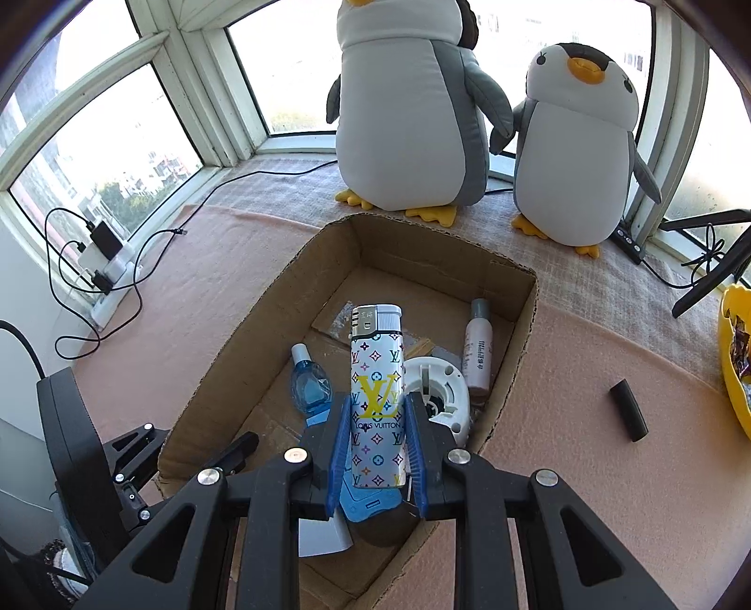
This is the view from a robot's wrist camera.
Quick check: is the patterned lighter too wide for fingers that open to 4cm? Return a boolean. False
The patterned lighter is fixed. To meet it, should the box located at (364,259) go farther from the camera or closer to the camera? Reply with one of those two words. Closer
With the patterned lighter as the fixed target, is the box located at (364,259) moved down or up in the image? Down
